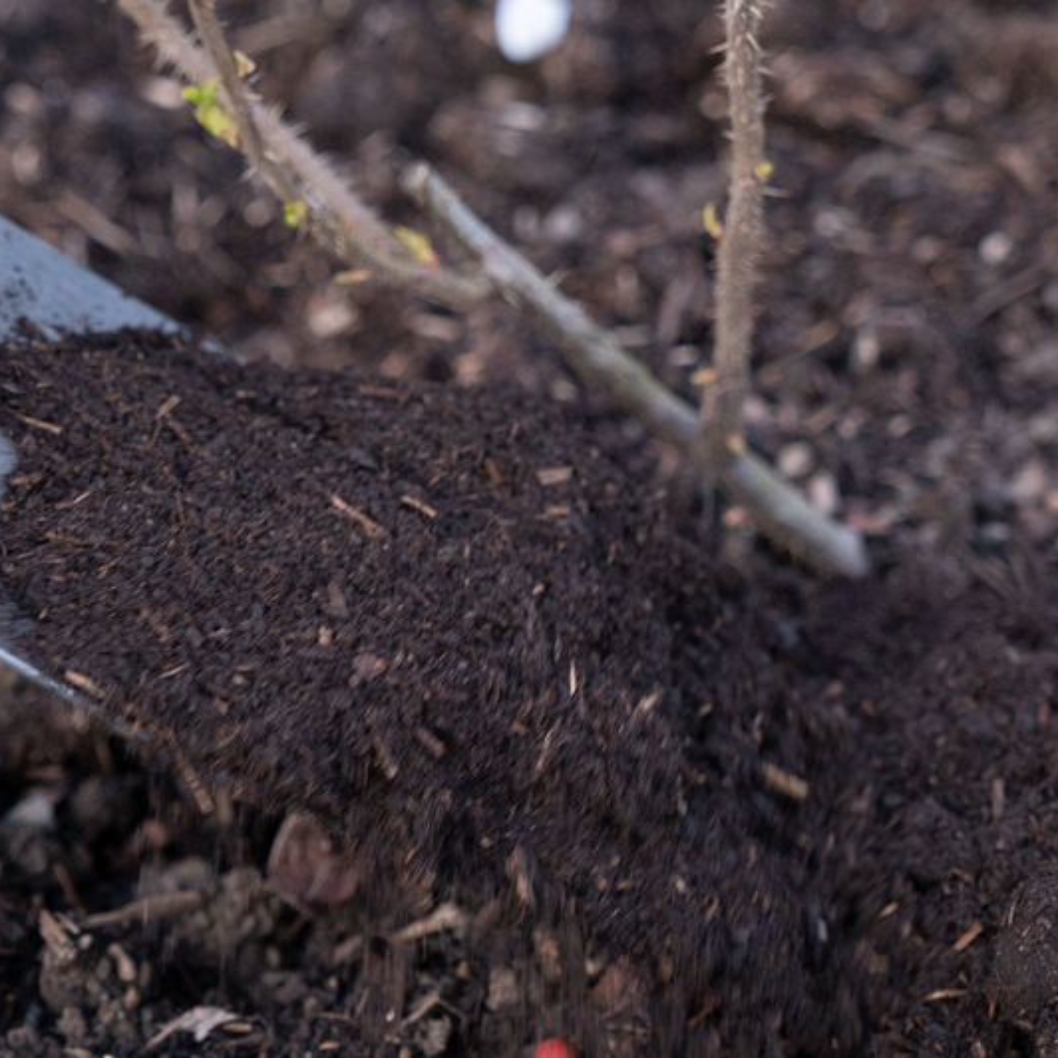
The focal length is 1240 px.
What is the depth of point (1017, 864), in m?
0.302
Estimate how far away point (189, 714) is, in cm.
27.1
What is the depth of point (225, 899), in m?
0.330
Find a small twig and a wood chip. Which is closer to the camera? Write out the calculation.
Small twig: at (641, 386), depth ~ 37.7 cm
Wood chip: at (146, 909), depth ~ 32.8 cm
Depths: 32.8 < 37.7
Closer: wood chip
